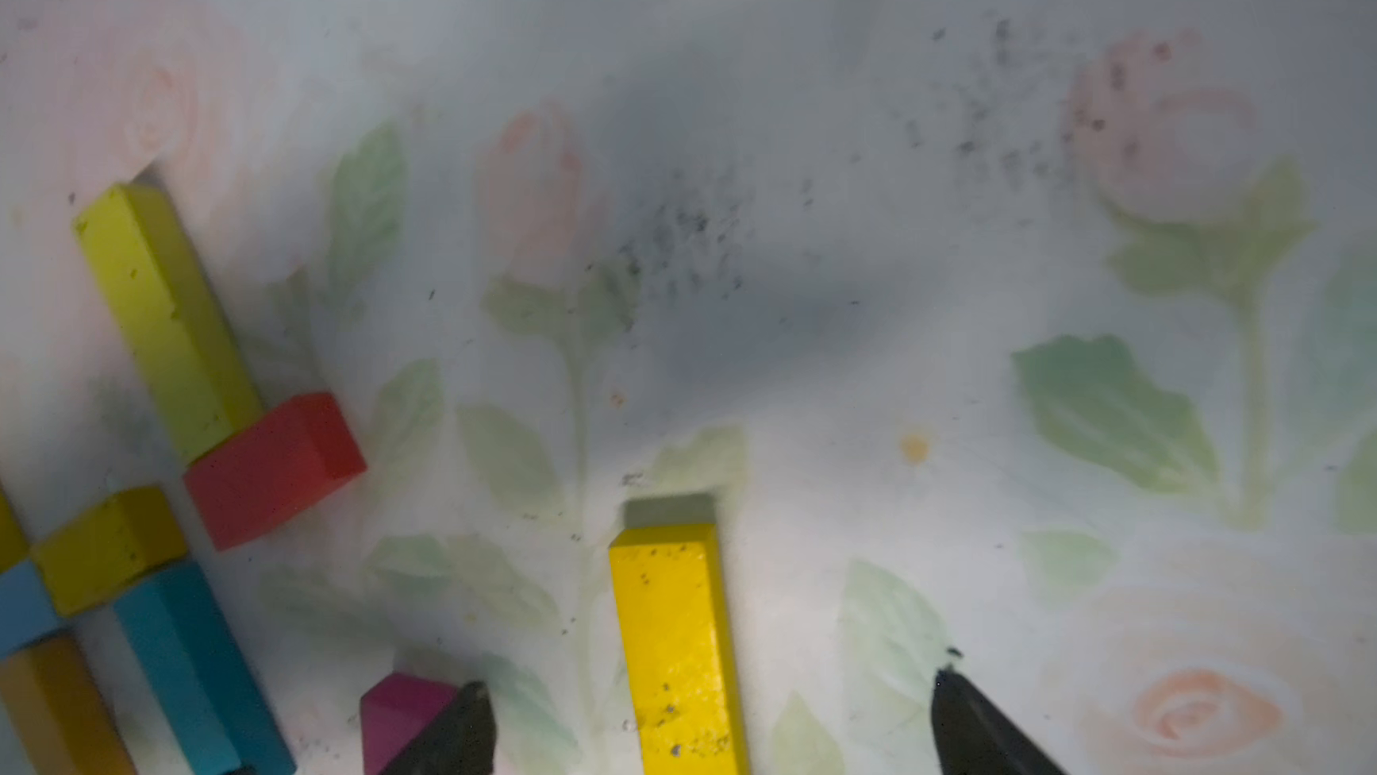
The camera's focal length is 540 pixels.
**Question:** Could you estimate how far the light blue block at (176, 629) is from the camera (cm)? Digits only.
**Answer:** 20.1

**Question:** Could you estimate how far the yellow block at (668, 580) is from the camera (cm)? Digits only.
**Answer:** 15.1

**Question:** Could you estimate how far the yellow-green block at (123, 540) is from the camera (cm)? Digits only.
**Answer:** 20.3

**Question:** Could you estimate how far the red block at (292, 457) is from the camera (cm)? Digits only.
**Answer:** 17.7

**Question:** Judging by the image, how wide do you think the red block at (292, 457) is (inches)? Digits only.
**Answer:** 1.2

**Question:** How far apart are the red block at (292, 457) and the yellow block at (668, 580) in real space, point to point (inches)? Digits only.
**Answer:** 5.2

